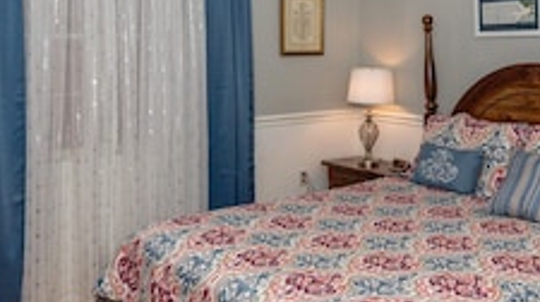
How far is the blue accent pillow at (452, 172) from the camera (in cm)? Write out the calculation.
Endpoints: (414, 160), (481, 174)
Actual span ~ 37.0 cm
Span in pixels = sqrt((481 - 414)**2 + (174 - 160)**2) = 68 px
Focal length ~ 630 px
Distance from the camera = focal length * actual span / span in pixels = 630 * 37.0 / 68 = 342.8 cm
